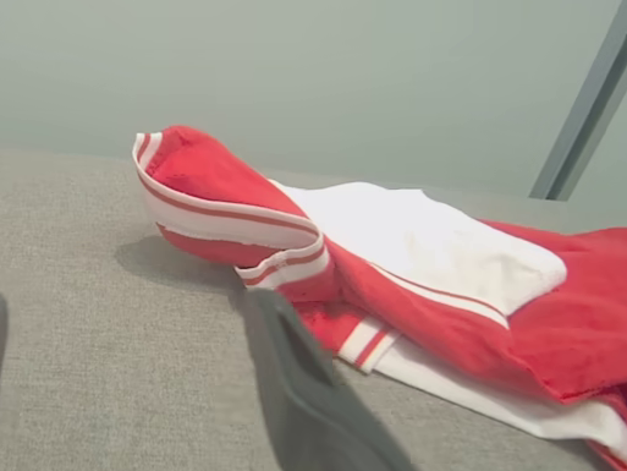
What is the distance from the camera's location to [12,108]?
68.9cm

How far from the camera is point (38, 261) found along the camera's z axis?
0.29 meters

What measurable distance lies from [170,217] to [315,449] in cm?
22.1

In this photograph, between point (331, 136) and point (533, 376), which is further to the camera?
point (331, 136)

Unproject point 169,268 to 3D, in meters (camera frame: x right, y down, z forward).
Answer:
(-0.076, 0.017, 0.316)

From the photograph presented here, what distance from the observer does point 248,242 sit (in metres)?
0.29

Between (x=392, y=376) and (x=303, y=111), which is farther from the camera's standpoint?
(x=303, y=111)

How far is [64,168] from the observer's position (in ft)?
1.36

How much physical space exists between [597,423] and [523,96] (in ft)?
2.15

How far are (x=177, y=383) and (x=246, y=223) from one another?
8.4cm

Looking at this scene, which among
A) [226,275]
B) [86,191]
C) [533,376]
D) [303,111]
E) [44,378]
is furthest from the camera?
[303,111]

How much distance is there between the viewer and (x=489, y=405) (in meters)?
0.29

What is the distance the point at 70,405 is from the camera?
21.8 centimetres

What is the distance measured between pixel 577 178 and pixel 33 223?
31.96 inches

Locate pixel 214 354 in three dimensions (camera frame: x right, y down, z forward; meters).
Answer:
(-0.043, 0.053, 0.268)

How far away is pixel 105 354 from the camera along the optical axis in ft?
0.81

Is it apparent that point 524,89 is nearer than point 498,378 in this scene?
No

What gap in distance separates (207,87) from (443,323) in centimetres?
53.8

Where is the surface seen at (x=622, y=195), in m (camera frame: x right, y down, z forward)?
(0.421, -0.054, 0.987)

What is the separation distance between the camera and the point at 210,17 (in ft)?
2.33

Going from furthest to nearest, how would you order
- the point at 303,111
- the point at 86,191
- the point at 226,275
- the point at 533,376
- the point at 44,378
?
the point at 303,111, the point at 86,191, the point at 226,275, the point at 533,376, the point at 44,378

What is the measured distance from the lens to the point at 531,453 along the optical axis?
0.914 ft

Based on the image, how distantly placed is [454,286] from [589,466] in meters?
0.09
